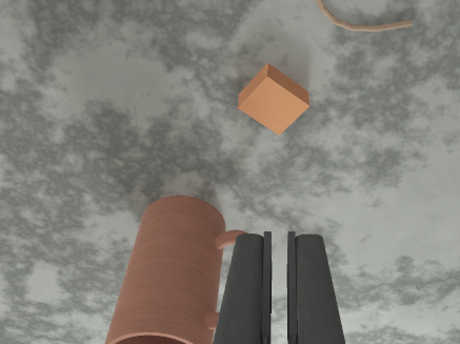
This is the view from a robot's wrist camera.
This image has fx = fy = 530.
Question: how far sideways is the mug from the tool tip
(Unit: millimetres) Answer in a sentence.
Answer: It's 68mm to the left.

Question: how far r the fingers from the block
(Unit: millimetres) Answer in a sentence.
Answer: It measures 201mm.

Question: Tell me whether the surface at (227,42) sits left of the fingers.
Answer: yes

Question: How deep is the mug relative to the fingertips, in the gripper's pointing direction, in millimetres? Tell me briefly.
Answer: Estimated 105mm.

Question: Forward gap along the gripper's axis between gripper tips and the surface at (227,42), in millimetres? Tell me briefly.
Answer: 200mm along the approach axis.

